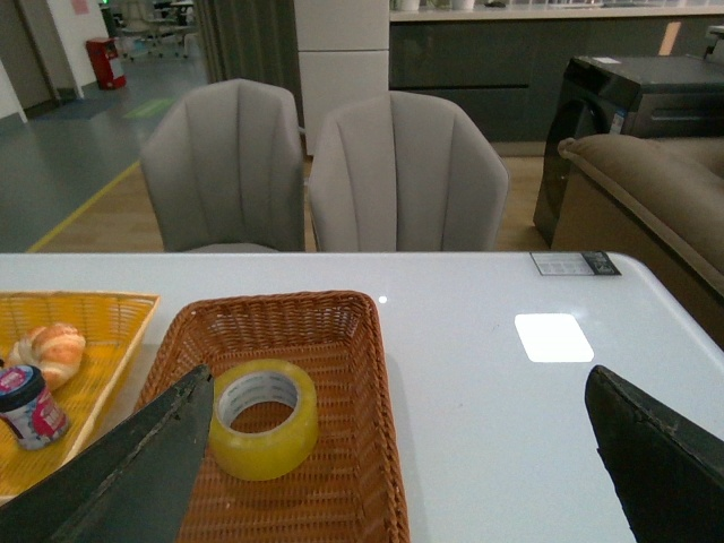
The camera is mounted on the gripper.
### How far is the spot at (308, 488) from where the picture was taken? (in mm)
That's 423 millimeters.

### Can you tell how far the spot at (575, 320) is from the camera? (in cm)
Estimated at 66.1 centimeters.

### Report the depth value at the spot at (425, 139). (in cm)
It's about 101.8 centimeters away.

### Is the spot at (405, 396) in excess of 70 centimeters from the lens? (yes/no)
No.

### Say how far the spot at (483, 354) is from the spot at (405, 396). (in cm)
Somewhere around 13.3 centimeters.

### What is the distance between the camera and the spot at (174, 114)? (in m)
About 1.153 meters.

